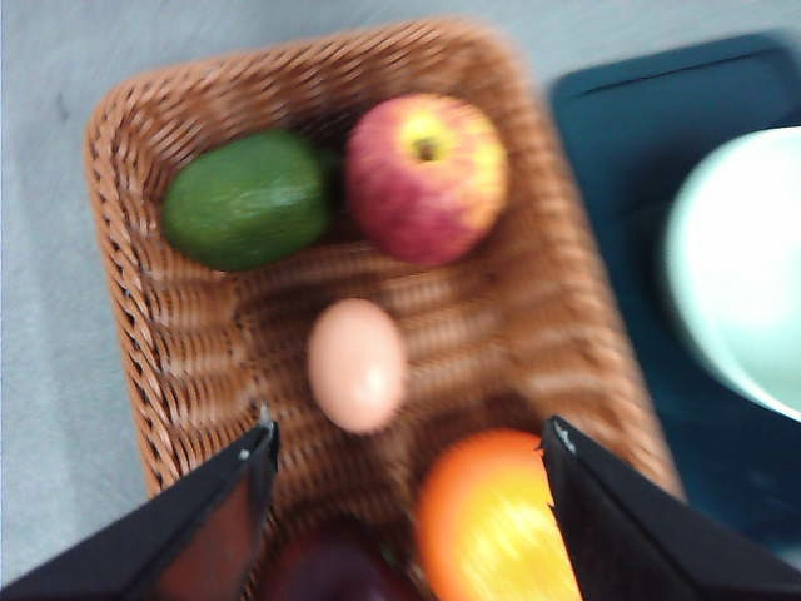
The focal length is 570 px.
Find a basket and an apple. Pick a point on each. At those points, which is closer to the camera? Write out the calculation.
Basket: at (513, 331), depth ≈ 28.5 cm
Apple: at (427, 168), depth ≈ 23.1 cm
Depths: 23.1 < 28.5
Closer: apple
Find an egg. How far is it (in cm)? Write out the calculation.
Position in the image: (357, 353)
Edge pixels: (357, 299), (357, 432)
Apparent size = 432 - 299 = 133 px
Physical size ≈ 5.9 cm
Distance = focal length * physical size / apparent size = 570 * 5.9 / 133 = 25.3 cm
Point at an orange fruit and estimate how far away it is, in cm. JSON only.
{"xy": [491, 545], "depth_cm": 21.7}
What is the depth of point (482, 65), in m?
0.269
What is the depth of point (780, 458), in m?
0.296
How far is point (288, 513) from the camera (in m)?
0.267
